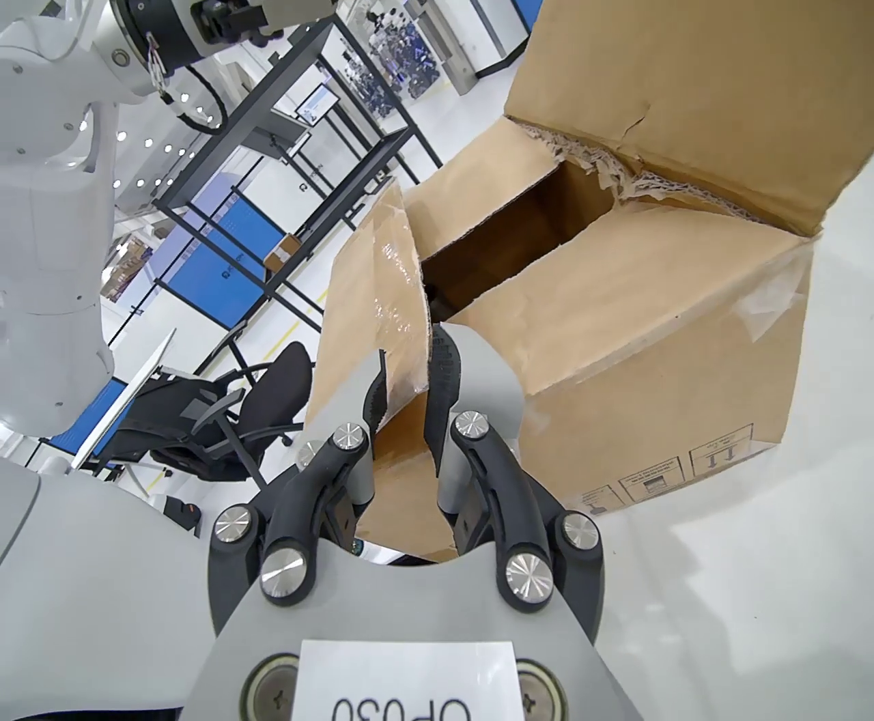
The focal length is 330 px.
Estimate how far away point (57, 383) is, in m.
0.335
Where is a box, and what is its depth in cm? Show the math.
Location: (289, 244)
Endpoints: (268, 269), (295, 237)
Size in the image = √((295 − 268)² + (269 − 237)²) = 42 px
True size ≈ 16.5 cm
Distance from the camera = focal length × true size / size in the image = 330 × 16.5 / 42 = 129.6 cm
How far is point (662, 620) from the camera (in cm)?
16.4
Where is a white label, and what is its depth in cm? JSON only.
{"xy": [344, 679], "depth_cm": 4.6}
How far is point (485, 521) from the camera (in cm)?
7.1
